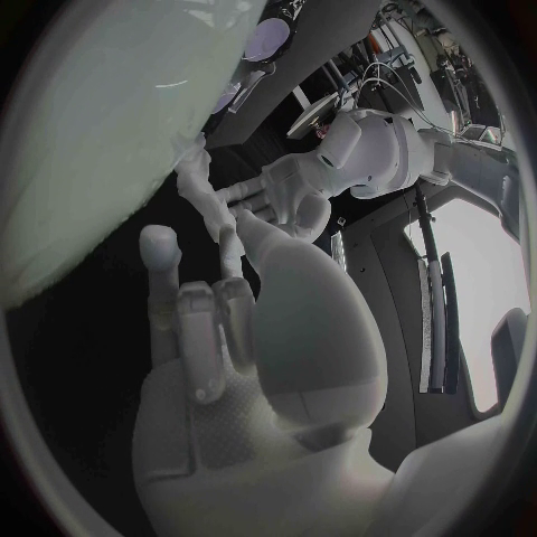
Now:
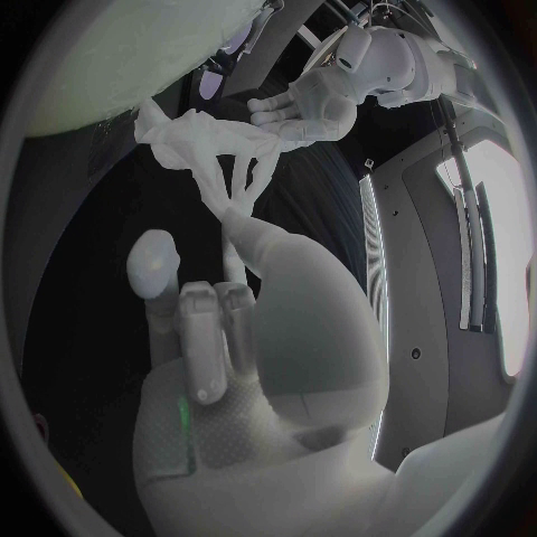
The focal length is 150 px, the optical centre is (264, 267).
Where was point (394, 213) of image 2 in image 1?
[361, 269]
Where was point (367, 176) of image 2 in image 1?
[338, 232]
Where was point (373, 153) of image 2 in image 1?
[345, 213]
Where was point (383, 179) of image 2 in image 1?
[353, 237]
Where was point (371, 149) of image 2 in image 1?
[345, 208]
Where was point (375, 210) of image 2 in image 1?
[343, 267]
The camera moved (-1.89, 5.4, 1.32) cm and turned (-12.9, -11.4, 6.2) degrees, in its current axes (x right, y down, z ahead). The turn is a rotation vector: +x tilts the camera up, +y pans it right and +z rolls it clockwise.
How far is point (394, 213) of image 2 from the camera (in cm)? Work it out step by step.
In image 1: (361, 269)
Lens distortion: too large to triangulate
Depth ~ 151.8 cm
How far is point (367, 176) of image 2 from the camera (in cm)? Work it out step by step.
In image 1: (338, 232)
Lens distortion: too large to triangulate
Depth ~ 229.8 cm
